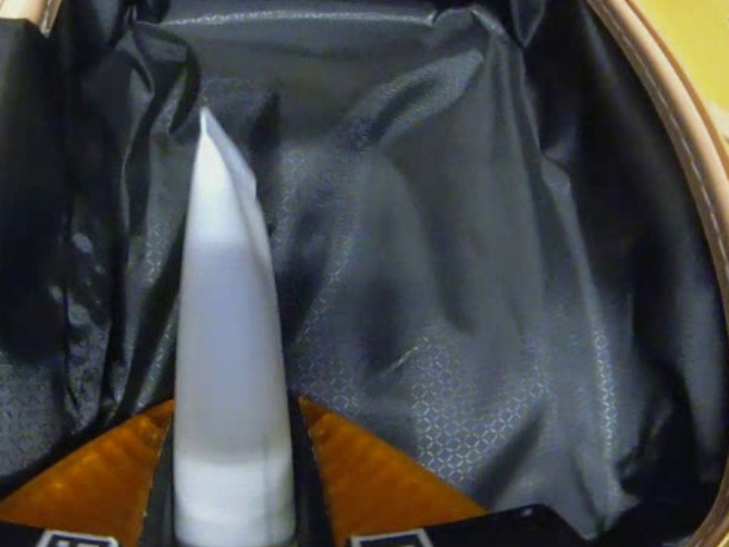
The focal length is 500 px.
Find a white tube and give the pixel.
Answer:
[229,368]

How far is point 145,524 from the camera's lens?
8.0cm

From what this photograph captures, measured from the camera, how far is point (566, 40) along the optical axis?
0.609ft

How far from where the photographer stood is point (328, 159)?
0.582 ft

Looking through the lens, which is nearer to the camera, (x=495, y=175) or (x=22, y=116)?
(x=22, y=116)

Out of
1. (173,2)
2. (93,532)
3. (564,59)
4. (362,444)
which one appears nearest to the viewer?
(93,532)

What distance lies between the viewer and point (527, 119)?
0.205m

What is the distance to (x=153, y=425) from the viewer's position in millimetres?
122

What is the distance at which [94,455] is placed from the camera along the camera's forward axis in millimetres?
101

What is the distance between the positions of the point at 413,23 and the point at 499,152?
0.077 metres

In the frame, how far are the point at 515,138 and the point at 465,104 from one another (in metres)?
0.028

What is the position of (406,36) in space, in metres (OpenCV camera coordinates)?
(0.024, -0.117, 0.195)

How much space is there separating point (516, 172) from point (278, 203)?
104mm

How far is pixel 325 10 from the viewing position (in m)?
0.180

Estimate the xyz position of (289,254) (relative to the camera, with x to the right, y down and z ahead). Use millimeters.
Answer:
(-26, -7, 167)

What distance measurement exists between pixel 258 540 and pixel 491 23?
0.802 feet

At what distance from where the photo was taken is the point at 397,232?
18.3 cm

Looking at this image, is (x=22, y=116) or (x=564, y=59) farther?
(x=564, y=59)
